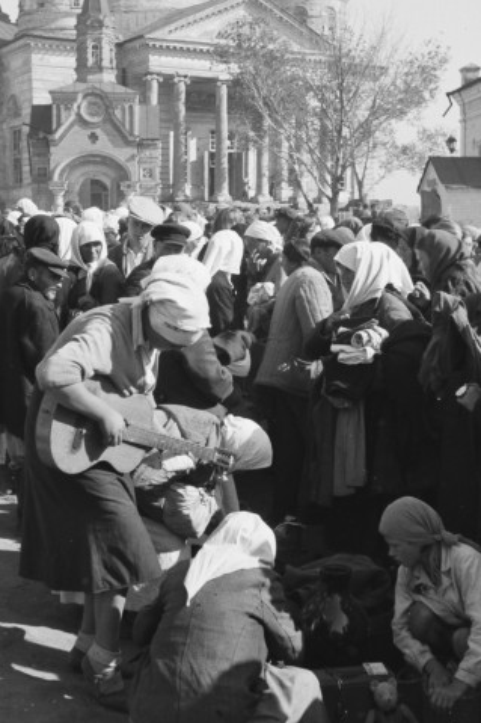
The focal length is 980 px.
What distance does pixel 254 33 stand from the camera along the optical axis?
3488 centimetres

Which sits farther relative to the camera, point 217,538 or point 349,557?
point 349,557

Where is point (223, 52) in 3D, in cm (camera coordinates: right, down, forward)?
(-56, -1054, 3305)

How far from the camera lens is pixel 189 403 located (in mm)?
5394

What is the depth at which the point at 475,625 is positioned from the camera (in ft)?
13.6

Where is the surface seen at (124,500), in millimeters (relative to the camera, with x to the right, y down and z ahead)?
(-511, 610, 4325)

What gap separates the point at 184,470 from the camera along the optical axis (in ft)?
15.1

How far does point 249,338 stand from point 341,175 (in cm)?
2174

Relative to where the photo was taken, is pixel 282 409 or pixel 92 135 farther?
pixel 92 135

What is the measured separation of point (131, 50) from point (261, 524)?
50.8 metres

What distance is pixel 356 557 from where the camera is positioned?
5.17 meters

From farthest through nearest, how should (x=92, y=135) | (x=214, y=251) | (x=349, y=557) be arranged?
(x=92, y=135), (x=214, y=251), (x=349, y=557)

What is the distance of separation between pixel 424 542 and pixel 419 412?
113 cm

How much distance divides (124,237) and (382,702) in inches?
267

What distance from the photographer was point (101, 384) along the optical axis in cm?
421

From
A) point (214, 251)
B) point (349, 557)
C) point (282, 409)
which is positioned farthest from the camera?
point (214, 251)

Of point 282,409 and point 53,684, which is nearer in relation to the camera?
point 53,684

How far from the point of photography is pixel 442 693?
159 inches

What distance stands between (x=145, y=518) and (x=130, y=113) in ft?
149

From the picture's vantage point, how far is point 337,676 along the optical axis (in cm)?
420

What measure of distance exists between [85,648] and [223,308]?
3.57 metres

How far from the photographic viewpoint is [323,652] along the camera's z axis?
14.8ft

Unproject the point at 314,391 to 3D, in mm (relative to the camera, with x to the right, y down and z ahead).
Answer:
(431, 175, 5755)
